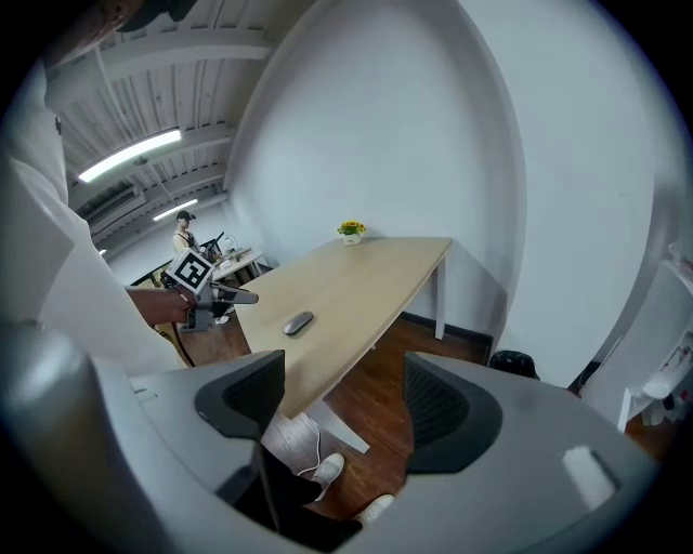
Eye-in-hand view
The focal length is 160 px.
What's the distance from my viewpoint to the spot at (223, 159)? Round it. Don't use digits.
Two hundred sixty centimetres.
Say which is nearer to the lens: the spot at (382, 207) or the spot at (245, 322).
The spot at (245, 322).
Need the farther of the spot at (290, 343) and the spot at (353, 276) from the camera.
The spot at (353, 276).
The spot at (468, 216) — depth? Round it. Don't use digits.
Sixty-nine centimetres.
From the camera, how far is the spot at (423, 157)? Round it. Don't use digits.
Sixty-nine centimetres.
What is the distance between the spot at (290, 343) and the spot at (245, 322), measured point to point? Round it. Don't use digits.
Twenty-nine centimetres.
